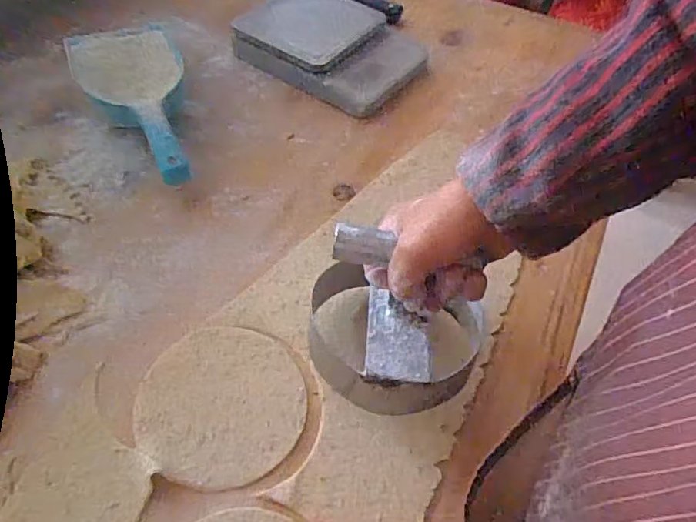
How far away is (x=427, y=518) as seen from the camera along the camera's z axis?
0.403 meters

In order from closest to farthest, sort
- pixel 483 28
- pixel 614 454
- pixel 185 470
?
pixel 614 454, pixel 185 470, pixel 483 28

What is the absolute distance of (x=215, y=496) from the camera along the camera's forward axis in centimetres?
40.3

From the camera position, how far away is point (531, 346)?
0.499 metres

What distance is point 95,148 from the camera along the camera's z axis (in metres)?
0.613

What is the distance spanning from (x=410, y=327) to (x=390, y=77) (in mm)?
393

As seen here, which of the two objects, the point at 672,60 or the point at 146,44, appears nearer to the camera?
the point at 672,60

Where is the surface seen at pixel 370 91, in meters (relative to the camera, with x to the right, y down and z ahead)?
(0.028, -0.212, 0.680)

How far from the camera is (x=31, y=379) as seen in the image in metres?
0.448

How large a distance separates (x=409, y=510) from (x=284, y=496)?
0.308 ft

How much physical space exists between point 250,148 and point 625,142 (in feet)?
1.406

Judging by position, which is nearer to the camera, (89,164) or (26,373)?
(26,373)

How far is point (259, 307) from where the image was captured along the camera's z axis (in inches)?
19.73

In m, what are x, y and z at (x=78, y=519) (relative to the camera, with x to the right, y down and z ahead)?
(-0.193, 0.185, 0.390)

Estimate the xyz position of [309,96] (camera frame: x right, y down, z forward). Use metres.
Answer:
(-0.048, -0.206, 0.683)

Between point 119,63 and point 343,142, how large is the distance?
280 millimetres

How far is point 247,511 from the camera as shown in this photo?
1.305 feet

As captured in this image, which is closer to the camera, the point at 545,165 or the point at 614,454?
the point at 614,454

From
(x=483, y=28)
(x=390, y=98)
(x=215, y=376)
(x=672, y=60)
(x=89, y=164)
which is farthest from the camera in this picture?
(x=483, y=28)

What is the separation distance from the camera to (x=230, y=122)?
2.158 feet

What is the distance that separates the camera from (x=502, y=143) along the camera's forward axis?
338mm

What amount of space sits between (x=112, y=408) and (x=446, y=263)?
29.0cm

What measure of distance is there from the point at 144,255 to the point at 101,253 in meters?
0.041
